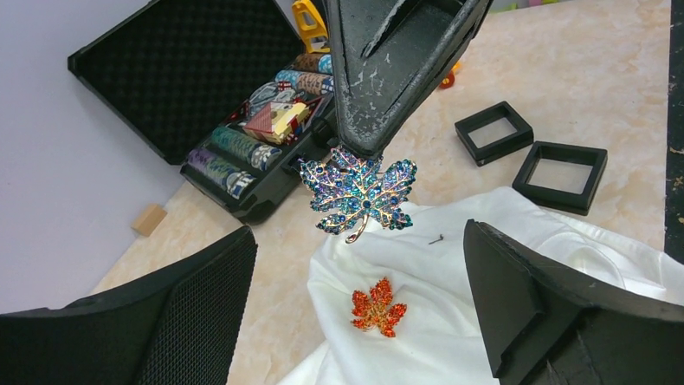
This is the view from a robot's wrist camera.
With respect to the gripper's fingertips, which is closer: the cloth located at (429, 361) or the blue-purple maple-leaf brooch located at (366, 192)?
blue-purple maple-leaf brooch
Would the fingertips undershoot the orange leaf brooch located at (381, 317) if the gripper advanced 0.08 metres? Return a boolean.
False
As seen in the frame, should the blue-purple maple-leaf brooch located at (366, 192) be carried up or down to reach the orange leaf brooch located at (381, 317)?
down
